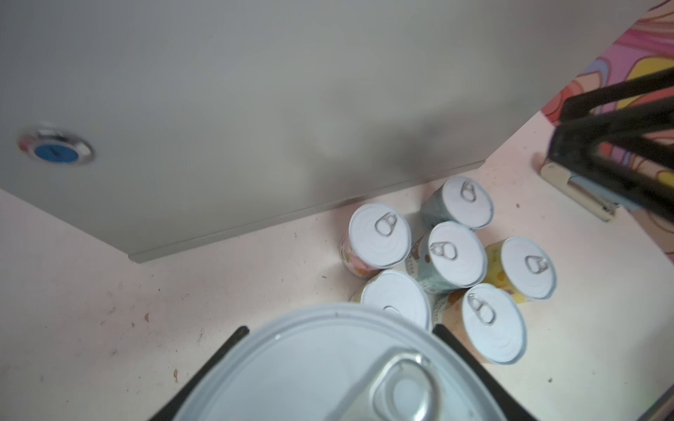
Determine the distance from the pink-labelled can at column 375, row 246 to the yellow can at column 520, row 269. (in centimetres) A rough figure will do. 18 cm.
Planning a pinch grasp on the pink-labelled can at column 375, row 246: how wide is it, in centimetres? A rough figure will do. 7 cm.
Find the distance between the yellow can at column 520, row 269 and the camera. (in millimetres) 287 mm.
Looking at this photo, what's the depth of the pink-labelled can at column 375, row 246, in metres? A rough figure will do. 0.27 m.
